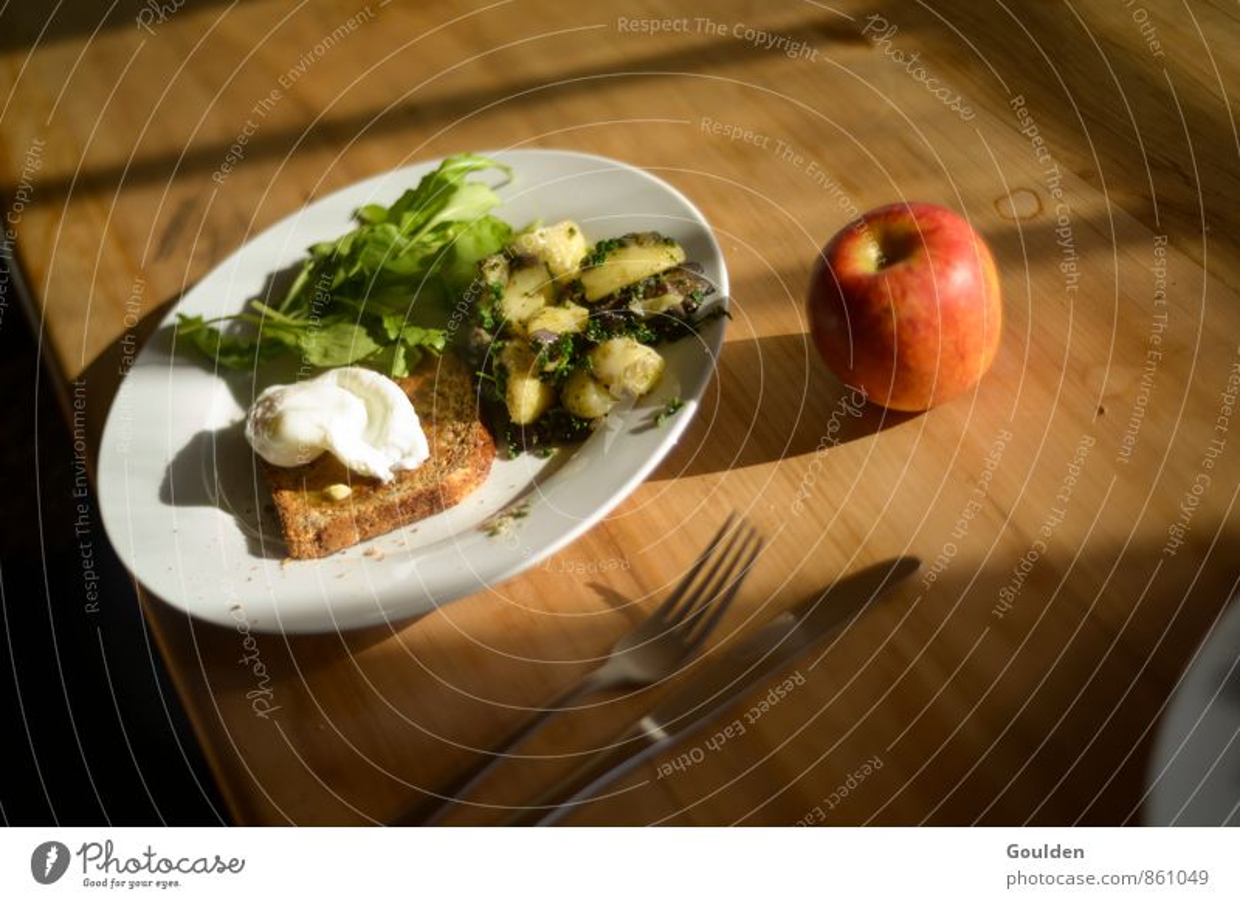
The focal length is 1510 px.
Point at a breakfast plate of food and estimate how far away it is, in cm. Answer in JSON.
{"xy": [414, 387], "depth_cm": 62.0}
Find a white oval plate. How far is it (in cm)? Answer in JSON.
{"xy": [419, 564], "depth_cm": 56.1}
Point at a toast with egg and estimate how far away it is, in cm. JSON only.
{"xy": [411, 494], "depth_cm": 58.5}
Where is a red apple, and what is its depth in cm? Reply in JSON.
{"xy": [907, 305], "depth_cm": 55.8}
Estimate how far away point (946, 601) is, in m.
0.542
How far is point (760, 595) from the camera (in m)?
0.555
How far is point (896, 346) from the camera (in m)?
0.563
